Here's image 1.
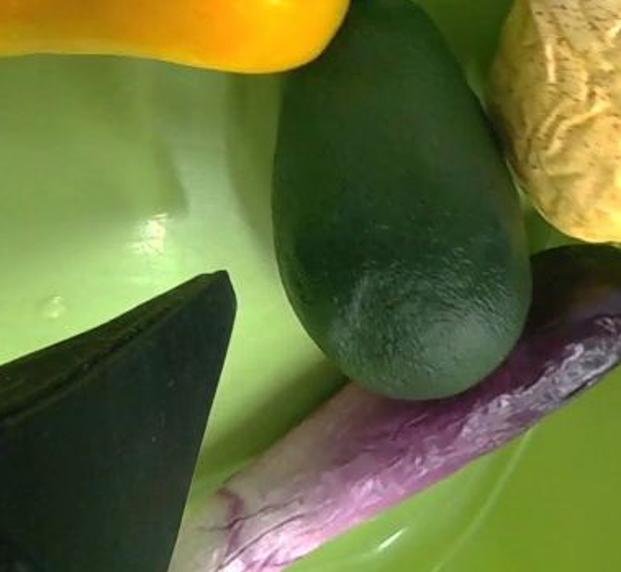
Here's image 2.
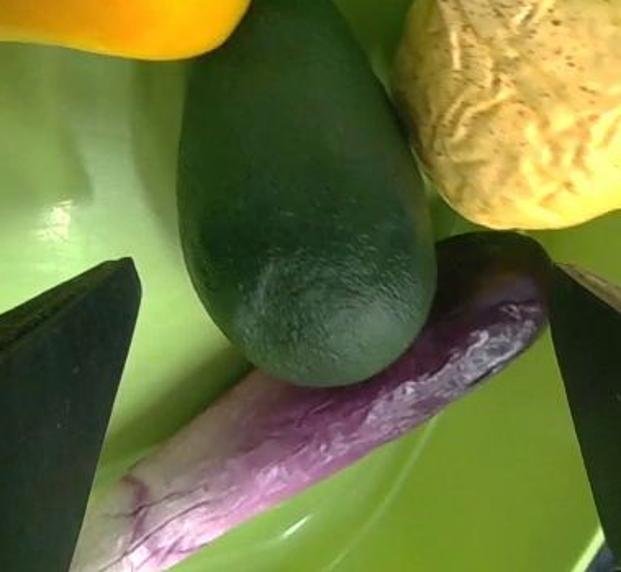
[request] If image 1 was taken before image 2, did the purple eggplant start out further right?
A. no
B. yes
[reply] B.
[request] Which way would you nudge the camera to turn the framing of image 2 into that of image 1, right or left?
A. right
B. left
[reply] B.
